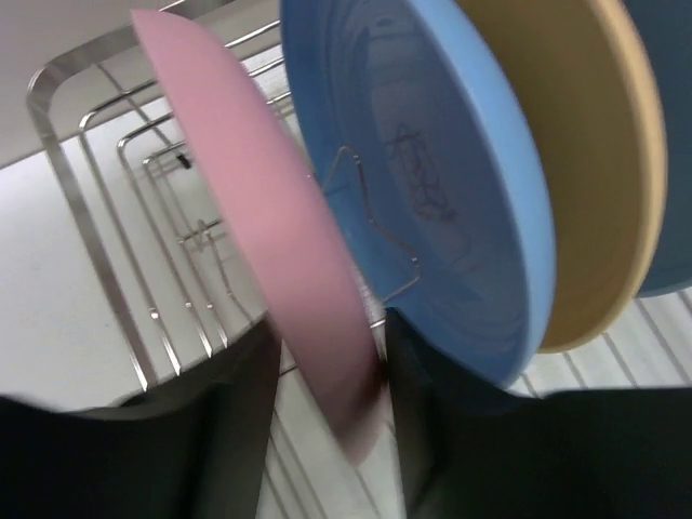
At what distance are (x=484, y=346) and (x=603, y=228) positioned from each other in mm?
67

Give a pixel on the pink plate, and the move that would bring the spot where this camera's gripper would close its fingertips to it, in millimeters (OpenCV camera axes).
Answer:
(271, 239), offset (-12, -24, -53)

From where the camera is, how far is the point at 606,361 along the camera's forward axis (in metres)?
0.290

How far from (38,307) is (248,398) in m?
0.286

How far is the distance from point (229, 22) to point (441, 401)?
11.97 inches

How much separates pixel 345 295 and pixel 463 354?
111mm

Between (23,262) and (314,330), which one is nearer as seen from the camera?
(314,330)

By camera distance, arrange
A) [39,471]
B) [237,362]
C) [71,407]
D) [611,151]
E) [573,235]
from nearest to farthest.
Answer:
[39,471]
[237,362]
[611,151]
[573,235]
[71,407]

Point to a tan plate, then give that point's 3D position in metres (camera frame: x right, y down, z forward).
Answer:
(584, 162), at (0.074, -0.031, 0.132)

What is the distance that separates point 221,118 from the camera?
0.096 m

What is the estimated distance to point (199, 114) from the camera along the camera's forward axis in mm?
94

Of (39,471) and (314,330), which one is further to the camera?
(314,330)

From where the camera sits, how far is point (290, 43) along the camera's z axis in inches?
8.38

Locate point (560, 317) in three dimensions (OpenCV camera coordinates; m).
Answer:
(0.085, 0.022, 0.171)

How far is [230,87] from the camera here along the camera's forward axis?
100mm

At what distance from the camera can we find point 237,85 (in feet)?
0.333

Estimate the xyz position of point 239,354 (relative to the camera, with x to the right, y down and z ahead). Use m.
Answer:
(-0.026, 0.022, 0.101)

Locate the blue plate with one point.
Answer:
(433,184)

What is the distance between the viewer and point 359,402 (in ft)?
0.379

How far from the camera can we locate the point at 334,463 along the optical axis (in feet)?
0.923
